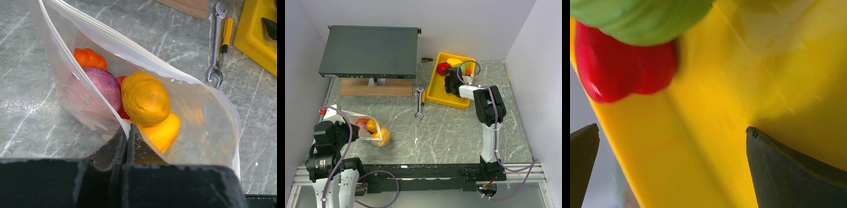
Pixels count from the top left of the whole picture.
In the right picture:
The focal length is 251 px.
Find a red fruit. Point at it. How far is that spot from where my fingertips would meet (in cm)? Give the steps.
Where the fingertips would meet: at (671, 130), depth ≈ 14.9 cm
Red fruit: at (622, 68), depth ≈ 16.0 cm
Ahead = object depth − fingertip depth = 16.0 − 14.9 = 1.1 cm
Right of the fingertips ≈ -3.2 cm
Down from the fingertips ≈ -3.8 cm
Straight-line distance = √(ahead² + right² + down²) = √(1.1² + (-3.2)² + (-3.8)²) = 5.1 cm
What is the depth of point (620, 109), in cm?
21.1
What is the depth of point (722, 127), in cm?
17.3
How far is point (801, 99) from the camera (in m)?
0.115
